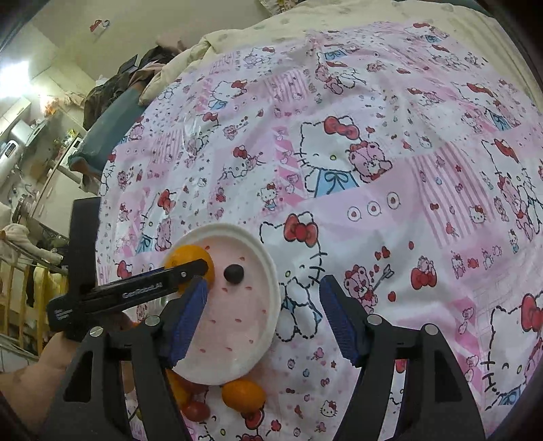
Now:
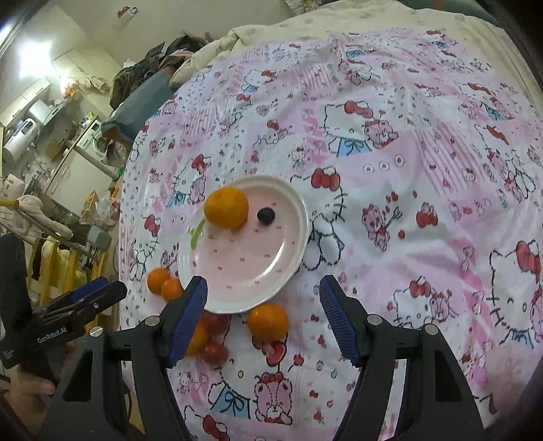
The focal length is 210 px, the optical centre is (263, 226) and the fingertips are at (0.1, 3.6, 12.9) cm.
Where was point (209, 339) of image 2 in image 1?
[190, 397]
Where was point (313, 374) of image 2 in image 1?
[290, 438]
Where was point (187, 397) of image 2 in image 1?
out of view
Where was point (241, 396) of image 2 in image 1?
out of view
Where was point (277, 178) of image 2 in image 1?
[243, 227]
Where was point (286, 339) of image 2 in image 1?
[263, 406]
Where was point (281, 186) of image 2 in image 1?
[248, 239]
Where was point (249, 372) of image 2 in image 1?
[231, 432]
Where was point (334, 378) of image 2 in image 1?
out of view
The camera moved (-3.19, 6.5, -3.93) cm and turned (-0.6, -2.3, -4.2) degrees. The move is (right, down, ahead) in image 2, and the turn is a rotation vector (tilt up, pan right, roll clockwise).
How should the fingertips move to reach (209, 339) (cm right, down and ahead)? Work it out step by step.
Same point in image 1: (190, 397)
Lens distortion: too large to triangulate
Estimated depth ≈ 22.8 cm
Right of the camera ≈ -6.7 cm
Down from the camera ≈ 14.1 cm
From the fingertips = (right, down, depth) − fingertips = (-6.7, 14.1, 22.8) − (0.1, 3.6, 12.9) = (-6.8, 10.5, 9.9) cm
If I closed now, would that point be between the fingertips? no
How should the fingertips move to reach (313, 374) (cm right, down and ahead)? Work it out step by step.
Same point in image 1: (290, 438)
Lens distortion: too large to triangulate
Estimated depth ≈ 16.2 cm
Right of the camera ≈ 4.8 cm
Down from the camera ≈ 14.3 cm
From the fingertips = (right, down, depth) − fingertips = (4.8, 14.3, 16.2) − (0.1, 3.6, 12.9) = (4.7, 10.7, 3.3) cm
If I closed now, would that point be between the fingertips? no
